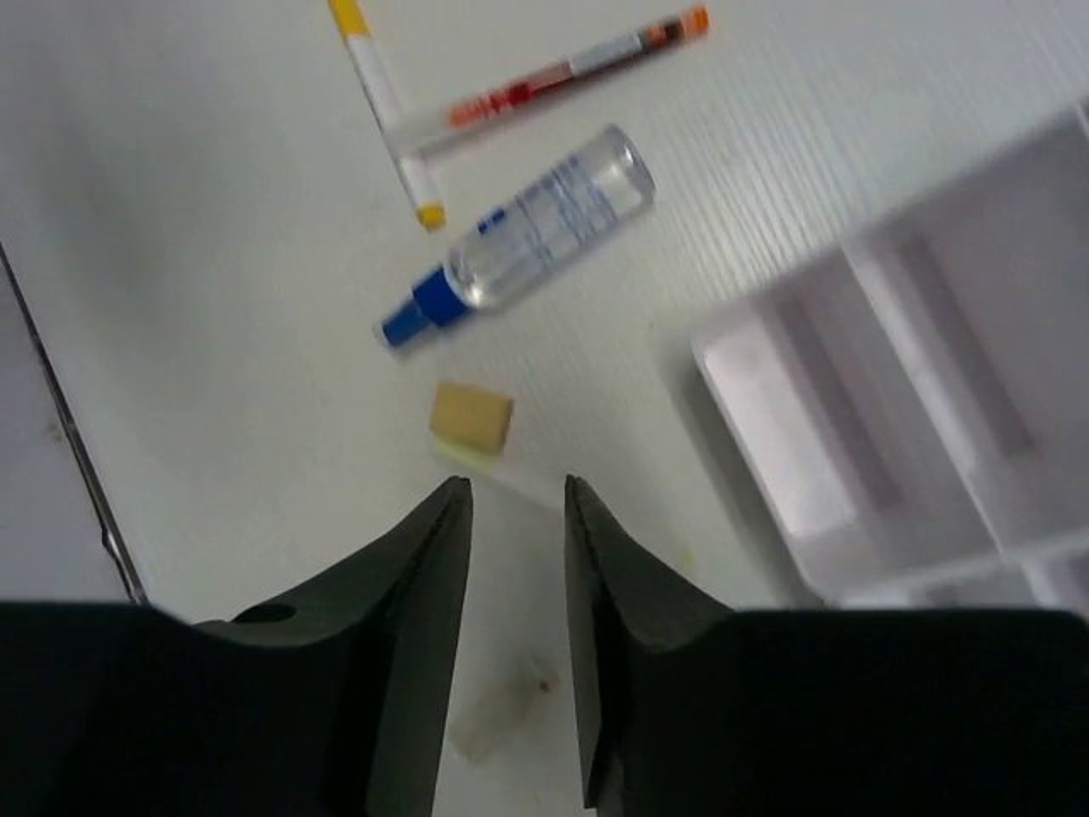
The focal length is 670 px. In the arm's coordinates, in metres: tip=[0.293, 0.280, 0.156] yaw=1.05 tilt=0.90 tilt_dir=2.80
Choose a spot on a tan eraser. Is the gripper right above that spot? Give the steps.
Tan eraser: pixel (470, 416)
Where the gripper would land: (603, 456)
Gap right in the picture ≈ -0.056 m
Gap up in the picture ≈ 0.017 m
Picture right, in the arm's axes = (cos(yaw), sin(yaw)) = (cos(1.05), sin(1.05)) = (0.498, 0.867)
Picture up, in the arm's axes = (-sin(yaw), cos(yaw)) = (-0.867, 0.498)
Move = gap right * picture right + gap up * picture up = -0.056 * (0.498, 0.867) + 0.017 * (-0.867, 0.498) = (-0.043, -0.040) m
New position = tip + move = (0.293, 0.280) + (-0.043, -0.040) = (0.250, 0.240) m
Distance to move = sqrt((-0.043)^2 + (-0.040)^2) = 0.059 m
Lined up (within 0.02 m)? 0.059 >= 0.02, so no
